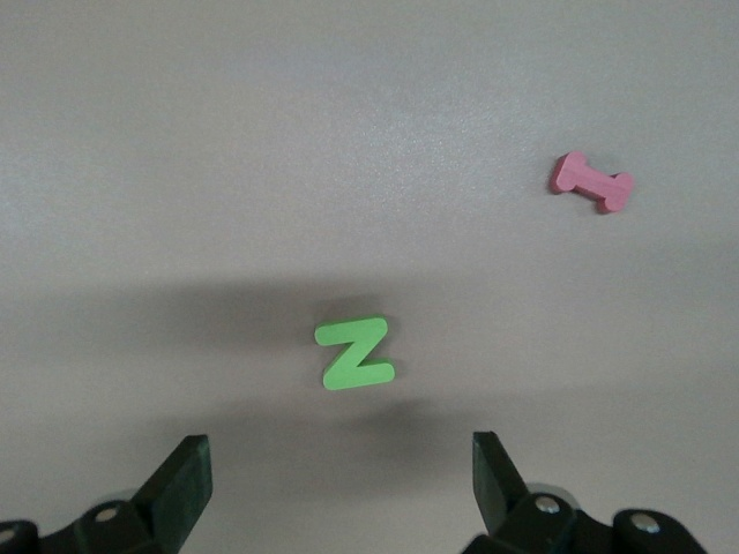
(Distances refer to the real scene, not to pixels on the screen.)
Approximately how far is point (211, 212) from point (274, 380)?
0.078 metres

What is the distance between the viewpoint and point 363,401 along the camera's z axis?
0.202 m

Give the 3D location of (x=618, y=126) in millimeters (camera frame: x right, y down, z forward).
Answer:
(107, -66, 192)

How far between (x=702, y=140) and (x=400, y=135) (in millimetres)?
133

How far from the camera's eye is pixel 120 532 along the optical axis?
0.318 ft

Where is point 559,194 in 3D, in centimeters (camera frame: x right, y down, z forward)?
(8.2, -3.7, 19.4)

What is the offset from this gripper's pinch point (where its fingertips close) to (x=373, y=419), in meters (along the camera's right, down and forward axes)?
(0.012, 0.004, 0.040)

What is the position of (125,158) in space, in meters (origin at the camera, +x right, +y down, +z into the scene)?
(-0.103, -0.050, 0.186)

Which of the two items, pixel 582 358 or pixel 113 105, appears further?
pixel 582 358

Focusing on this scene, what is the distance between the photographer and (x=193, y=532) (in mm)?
206

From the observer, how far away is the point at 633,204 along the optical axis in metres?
0.196

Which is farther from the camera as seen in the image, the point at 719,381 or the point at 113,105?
the point at 719,381

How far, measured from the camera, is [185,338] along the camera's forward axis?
196 millimetres

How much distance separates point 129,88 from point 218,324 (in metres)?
0.105

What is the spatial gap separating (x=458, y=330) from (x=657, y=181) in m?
0.109

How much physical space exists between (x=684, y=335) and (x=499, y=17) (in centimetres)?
16.4

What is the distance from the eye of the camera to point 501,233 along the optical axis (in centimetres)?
19.6

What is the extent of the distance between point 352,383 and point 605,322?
0.386 feet

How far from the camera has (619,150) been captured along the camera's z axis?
19.3 centimetres

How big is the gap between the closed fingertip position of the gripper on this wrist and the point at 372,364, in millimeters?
39

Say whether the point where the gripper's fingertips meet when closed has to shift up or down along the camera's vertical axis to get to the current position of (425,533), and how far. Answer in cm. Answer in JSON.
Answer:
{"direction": "down", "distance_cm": 6.1}

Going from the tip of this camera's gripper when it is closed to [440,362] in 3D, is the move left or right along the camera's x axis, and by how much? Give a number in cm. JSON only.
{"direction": "right", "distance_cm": 4.2}

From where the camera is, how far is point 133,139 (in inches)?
7.28

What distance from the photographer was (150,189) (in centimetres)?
18.8
